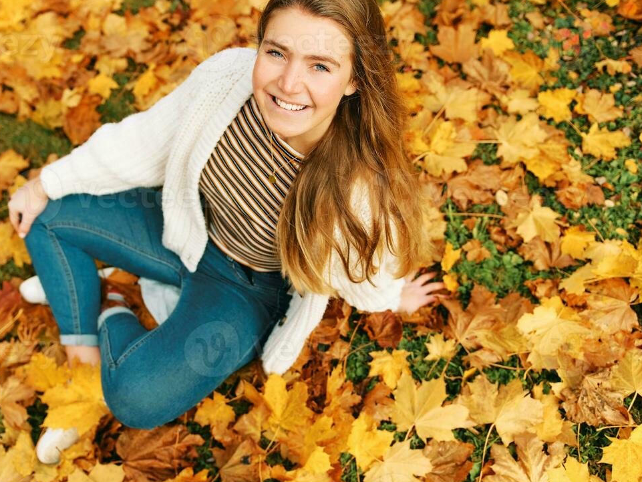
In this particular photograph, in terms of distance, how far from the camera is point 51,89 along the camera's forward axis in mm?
2755

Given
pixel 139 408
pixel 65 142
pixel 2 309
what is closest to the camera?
pixel 139 408

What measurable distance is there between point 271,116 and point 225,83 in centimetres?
31

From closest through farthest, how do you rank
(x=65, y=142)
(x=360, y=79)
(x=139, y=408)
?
(x=360, y=79), (x=139, y=408), (x=65, y=142)

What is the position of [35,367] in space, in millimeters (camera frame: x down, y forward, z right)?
(475, 2044, -1073)

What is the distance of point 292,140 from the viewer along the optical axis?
5.69 feet

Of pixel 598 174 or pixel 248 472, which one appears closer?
pixel 248 472

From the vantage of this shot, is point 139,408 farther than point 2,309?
No

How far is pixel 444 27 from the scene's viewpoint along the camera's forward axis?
275 centimetres

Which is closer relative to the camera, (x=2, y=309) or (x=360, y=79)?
(x=360, y=79)

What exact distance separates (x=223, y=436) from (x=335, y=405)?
429 mm

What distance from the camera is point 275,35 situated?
152 centimetres

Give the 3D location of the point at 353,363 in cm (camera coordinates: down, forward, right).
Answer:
(47, 226, 12)

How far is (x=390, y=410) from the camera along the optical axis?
6.92ft

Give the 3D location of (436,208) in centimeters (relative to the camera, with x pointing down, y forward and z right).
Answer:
(-14, 249, 49)

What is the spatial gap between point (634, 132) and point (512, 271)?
0.88 m

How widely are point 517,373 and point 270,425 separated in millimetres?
919

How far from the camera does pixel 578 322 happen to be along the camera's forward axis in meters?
2.17

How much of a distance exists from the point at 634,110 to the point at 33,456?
2.85 m

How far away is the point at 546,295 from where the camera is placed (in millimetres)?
2310

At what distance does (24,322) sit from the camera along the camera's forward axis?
7.40ft

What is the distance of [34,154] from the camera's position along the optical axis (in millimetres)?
2641

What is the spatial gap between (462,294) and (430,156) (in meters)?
0.61
